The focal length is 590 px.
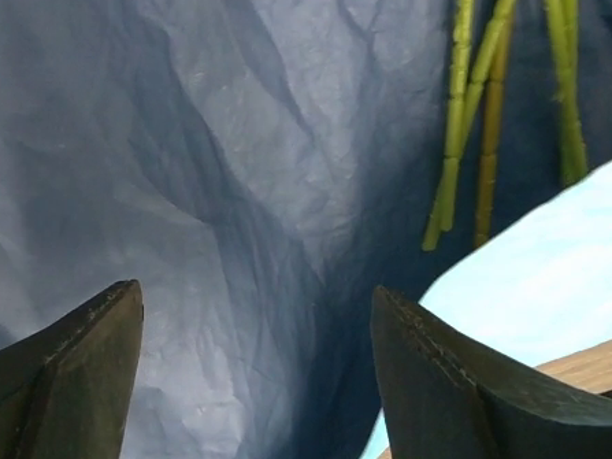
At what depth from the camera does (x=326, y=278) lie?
22.8cm

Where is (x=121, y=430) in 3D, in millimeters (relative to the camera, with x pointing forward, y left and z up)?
(127, 41, -44)

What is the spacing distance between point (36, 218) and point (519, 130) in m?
0.175

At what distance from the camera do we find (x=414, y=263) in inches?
9.48

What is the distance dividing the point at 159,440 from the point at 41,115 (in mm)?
138

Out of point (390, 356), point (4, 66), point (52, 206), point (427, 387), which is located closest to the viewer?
point (427, 387)

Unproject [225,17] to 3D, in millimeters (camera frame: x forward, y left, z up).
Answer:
(170, 24, 62)

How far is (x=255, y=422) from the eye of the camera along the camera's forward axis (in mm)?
250

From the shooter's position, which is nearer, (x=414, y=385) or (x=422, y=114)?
(x=414, y=385)

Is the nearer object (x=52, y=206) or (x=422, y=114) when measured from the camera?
(x=52, y=206)

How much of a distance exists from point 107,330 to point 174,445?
0.466 feet

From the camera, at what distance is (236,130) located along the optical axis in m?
0.187

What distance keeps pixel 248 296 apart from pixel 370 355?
2.57 inches

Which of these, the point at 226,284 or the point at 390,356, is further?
the point at 226,284

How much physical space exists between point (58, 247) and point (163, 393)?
0.075 meters

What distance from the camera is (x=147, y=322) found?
20.6 centimetres

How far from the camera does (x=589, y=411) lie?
70 mm

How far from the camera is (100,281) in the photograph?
7.55 inches

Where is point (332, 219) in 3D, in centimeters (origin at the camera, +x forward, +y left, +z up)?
(21.7, -0.9, 0.4)

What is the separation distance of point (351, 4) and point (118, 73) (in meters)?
0.074

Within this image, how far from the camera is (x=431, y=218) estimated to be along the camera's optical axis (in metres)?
0.231

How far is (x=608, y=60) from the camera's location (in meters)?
0.231

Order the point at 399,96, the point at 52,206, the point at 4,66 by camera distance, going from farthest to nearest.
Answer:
the point at 399,96 > the point at 52,206 > the point at 4,66
